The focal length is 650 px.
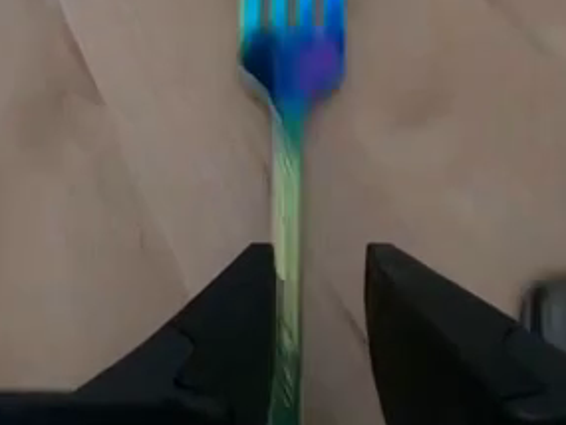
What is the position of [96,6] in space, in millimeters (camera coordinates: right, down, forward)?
(-45, -50, 151)

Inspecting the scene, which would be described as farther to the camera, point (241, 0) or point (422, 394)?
point (241, 0)

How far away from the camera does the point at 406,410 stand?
87mm

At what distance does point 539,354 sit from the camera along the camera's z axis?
0.232ft

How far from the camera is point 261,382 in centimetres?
8.8

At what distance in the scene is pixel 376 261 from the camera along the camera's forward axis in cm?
10.1

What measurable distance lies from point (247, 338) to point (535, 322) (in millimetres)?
69

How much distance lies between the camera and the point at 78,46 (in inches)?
5.79

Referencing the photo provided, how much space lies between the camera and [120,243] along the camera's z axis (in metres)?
0.13

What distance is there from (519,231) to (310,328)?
46mm

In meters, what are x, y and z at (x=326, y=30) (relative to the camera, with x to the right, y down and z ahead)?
(0.009, -0.040, 0.138)

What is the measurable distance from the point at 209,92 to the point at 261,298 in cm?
6.9

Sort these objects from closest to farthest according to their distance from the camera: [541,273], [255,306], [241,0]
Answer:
[255,306] → [541,273] → [241,0]

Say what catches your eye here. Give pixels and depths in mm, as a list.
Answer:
- blue fork (294,40): 137 mm

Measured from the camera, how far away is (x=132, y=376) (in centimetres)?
6.3

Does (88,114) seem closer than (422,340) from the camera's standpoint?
No

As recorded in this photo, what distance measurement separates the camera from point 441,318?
7.9 centimetres

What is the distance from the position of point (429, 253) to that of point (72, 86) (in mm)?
86
